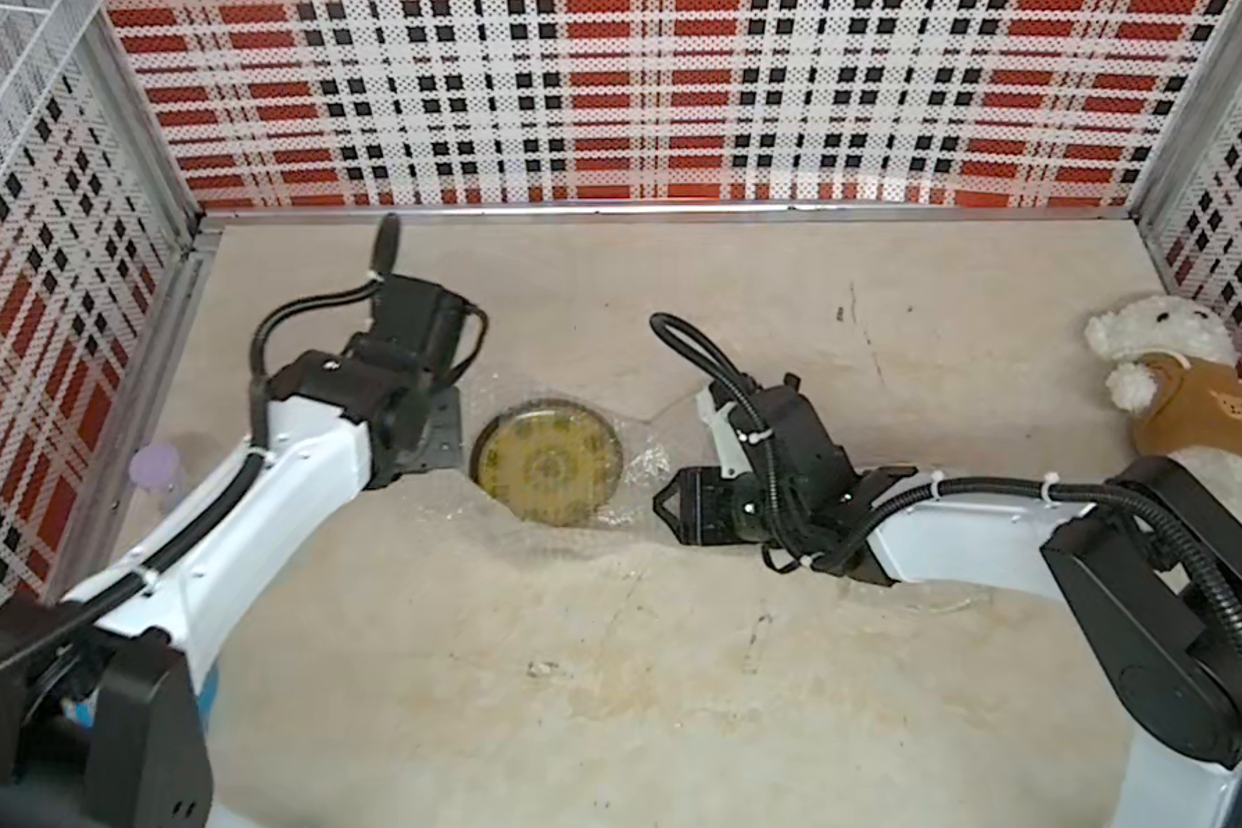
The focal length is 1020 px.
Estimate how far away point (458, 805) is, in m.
0.815
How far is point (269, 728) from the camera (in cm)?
85.4
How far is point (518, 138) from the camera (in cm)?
121.8
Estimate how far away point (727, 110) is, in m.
1.185
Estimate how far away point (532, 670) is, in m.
0.884
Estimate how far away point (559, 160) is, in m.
1.249
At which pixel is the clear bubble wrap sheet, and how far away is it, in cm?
(562, 638), 90.3 cm
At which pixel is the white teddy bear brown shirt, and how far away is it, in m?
(1173, 364), 0.978 m
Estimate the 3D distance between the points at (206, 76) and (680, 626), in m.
0.775
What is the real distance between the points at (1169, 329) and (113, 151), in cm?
113.4
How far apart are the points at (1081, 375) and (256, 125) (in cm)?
96.0
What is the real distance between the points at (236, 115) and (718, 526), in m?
0.735
